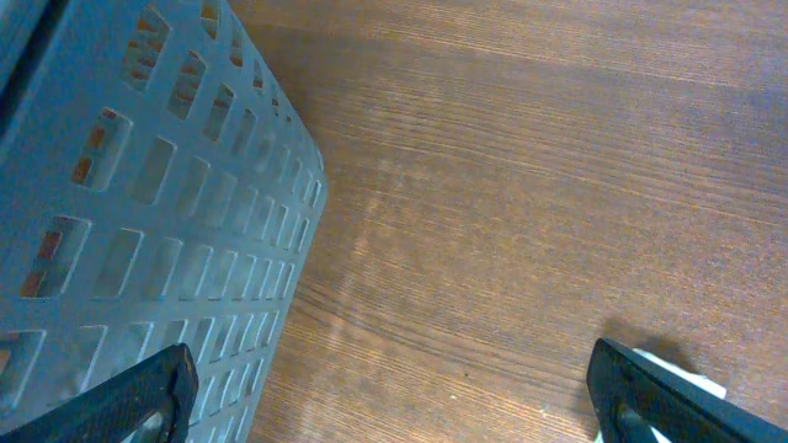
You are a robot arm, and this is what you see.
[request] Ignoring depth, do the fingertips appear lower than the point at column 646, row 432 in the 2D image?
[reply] no
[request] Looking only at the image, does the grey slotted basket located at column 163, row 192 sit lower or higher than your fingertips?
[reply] higher
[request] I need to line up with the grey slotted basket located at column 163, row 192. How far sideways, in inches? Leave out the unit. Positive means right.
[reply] -3.6
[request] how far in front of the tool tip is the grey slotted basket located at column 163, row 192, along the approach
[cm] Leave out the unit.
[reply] 7.7
